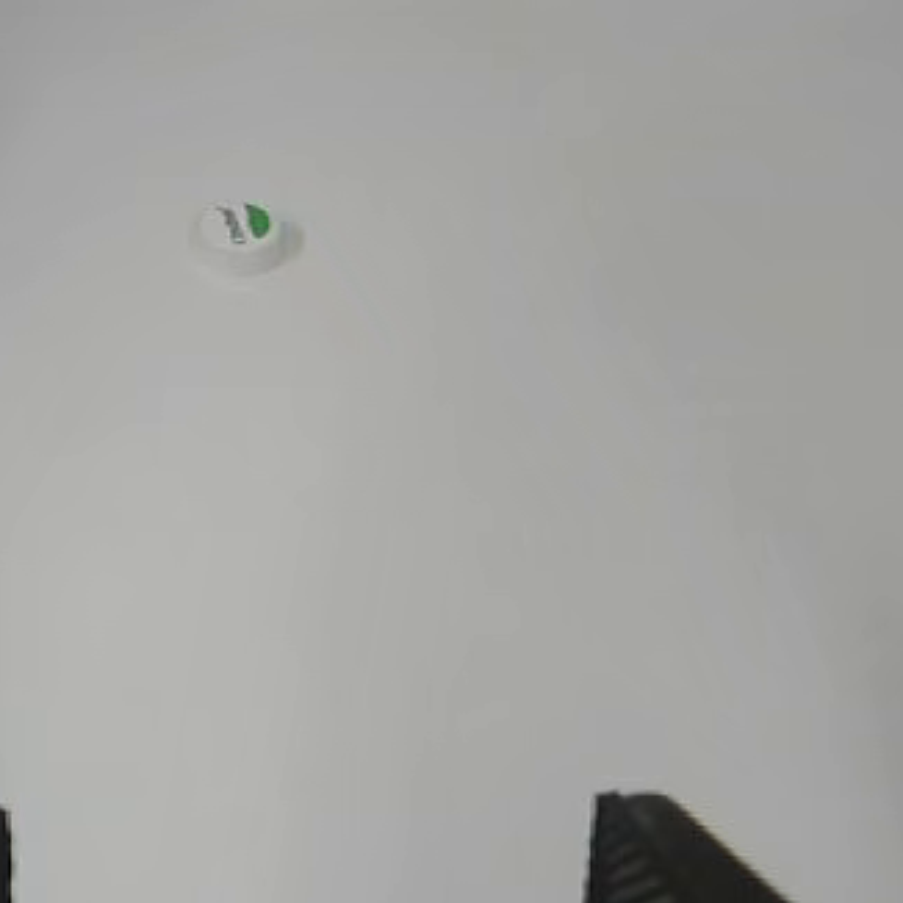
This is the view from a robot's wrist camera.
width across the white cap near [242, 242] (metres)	0.036
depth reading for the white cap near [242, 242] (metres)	0.541
